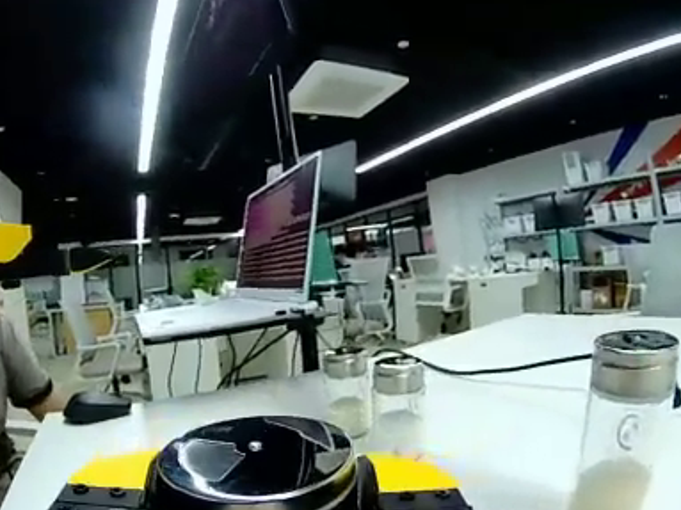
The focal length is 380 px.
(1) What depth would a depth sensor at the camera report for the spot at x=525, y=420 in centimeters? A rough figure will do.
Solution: 33
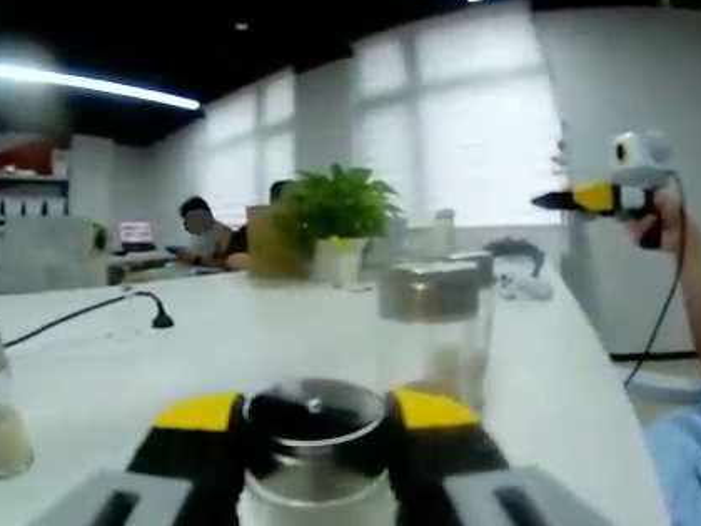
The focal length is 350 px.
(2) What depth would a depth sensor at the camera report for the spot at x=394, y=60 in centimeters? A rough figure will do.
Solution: 256
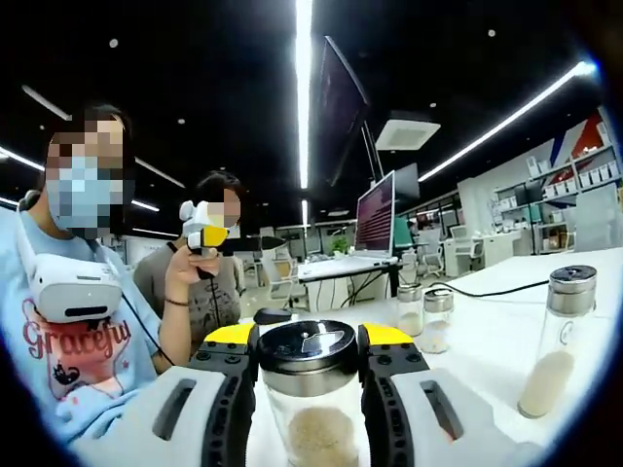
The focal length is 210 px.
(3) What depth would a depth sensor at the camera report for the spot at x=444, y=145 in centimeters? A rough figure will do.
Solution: 315
